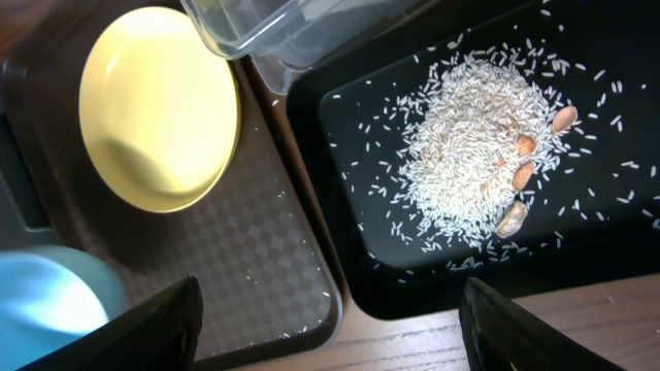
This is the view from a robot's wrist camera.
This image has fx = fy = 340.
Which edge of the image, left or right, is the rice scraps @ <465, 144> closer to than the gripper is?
right

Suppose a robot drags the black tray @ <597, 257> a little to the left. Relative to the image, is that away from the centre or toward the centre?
toward the centre

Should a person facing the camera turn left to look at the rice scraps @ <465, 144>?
yes

